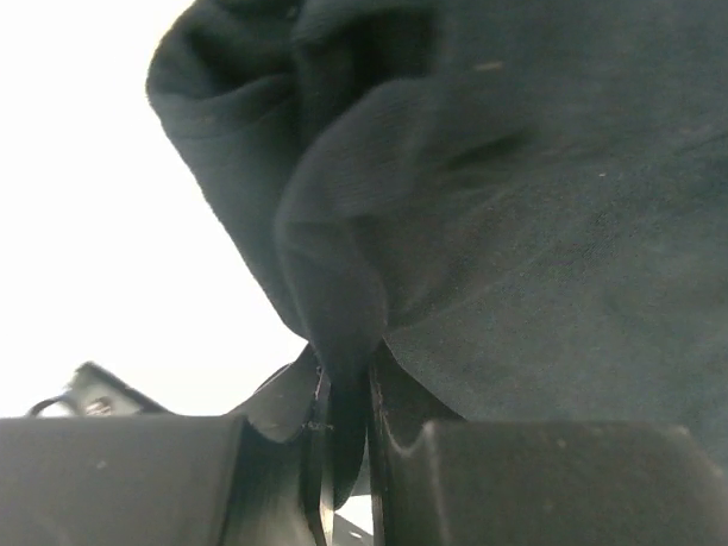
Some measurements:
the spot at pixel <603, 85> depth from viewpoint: 5 inches
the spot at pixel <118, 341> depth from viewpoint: 11 inches
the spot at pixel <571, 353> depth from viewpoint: 7 inches
